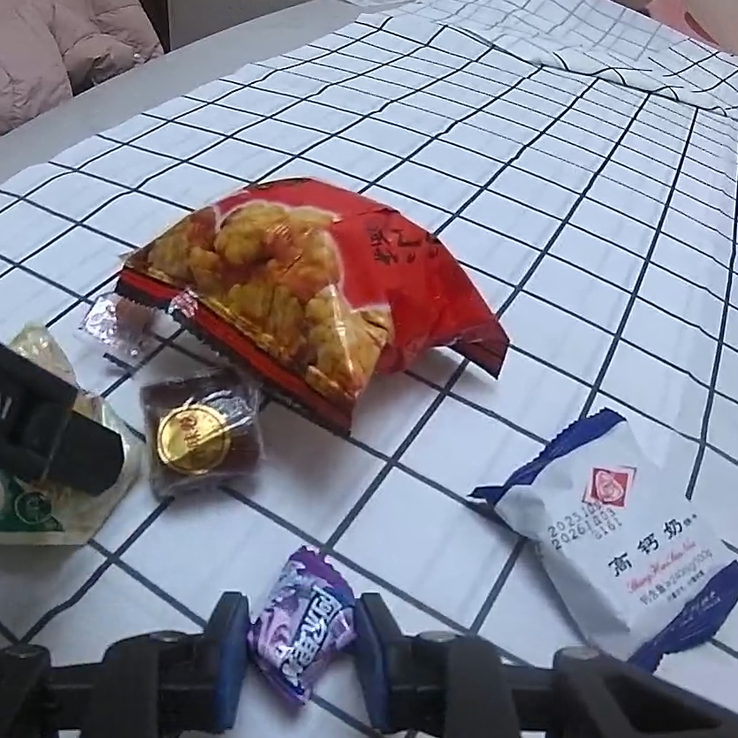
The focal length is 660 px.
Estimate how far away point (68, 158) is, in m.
0.33
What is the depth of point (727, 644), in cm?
16.6
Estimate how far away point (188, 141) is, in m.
0.34
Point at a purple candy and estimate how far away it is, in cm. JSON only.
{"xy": [301, 627], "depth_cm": 14.0}
